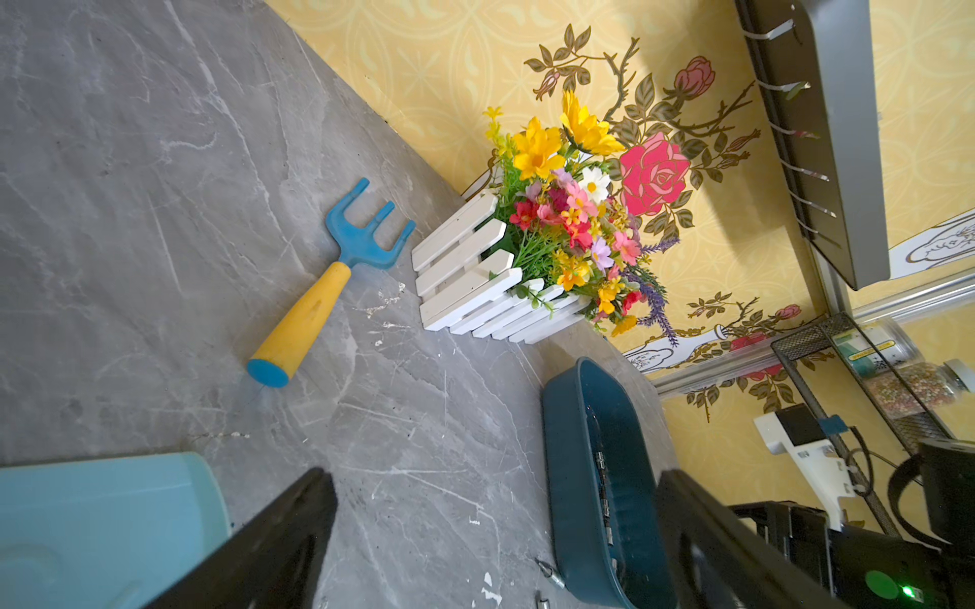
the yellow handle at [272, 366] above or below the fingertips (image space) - Above
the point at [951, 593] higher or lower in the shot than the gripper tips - Lower
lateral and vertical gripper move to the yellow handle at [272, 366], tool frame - Left 12.9 cm / down 3.8 cm
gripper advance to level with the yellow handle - 10.0 cm
